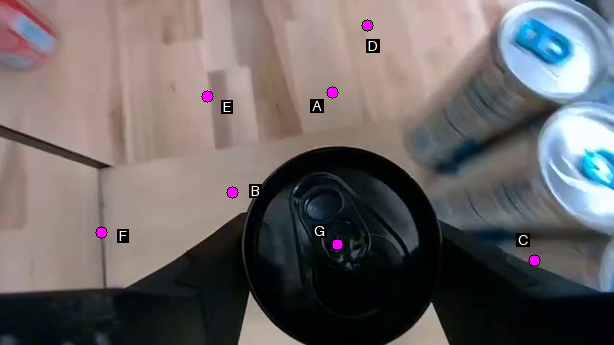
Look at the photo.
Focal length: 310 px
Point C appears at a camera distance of 0.154 metres.
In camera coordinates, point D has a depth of 0.342 metres.
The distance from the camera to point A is 0.325 metres.
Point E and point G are 0.278 metres apart.
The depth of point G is 0.087 metres.
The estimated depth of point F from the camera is 0.247 metres.
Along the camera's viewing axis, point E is 0.320 metres out.
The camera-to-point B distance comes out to 0.256 metres.
